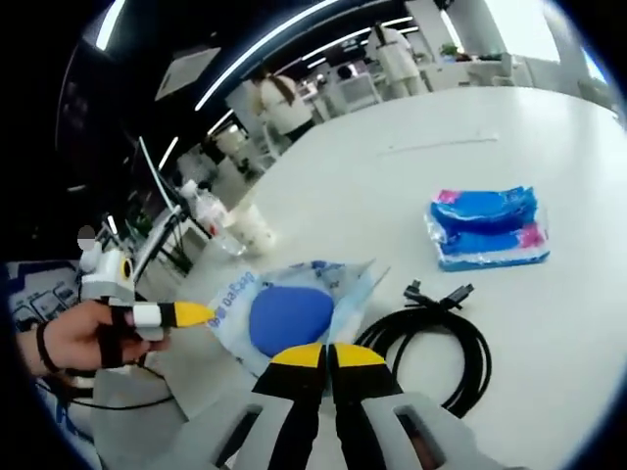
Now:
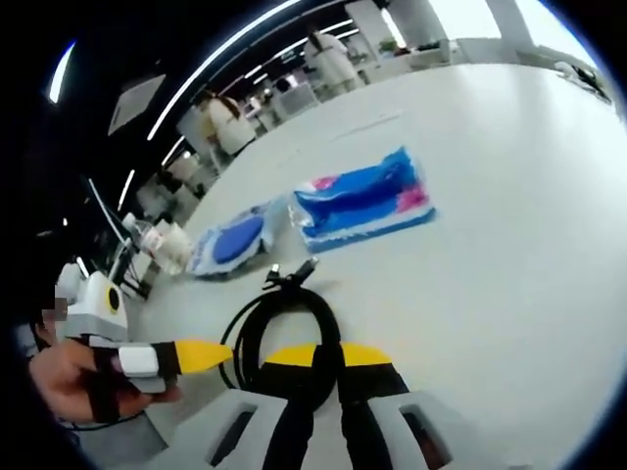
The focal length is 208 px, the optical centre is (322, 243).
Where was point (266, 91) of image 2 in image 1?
[320, 77]
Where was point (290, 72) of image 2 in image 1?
[351, 61]
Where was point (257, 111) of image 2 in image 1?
[312, 95]
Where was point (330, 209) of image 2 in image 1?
[461, 228]
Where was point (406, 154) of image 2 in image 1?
[533, 194]
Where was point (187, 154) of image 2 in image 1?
[234, 128]
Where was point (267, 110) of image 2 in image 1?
[321, 95]
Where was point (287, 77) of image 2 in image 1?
[348, 66]
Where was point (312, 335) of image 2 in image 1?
[453, 360]
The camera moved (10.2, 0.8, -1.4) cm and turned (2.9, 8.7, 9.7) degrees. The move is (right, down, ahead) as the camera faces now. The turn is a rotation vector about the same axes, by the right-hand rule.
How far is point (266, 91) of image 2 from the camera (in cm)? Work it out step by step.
Match in image 1: (320, 77)
Lens distortion: too large to triangulate
Estimated depth: about 268.9 cm
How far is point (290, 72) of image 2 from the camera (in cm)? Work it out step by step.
Match in image 1: (351, 61)
Lens distortion: too large to triangulate
Estimated depth: about 222.7 cm
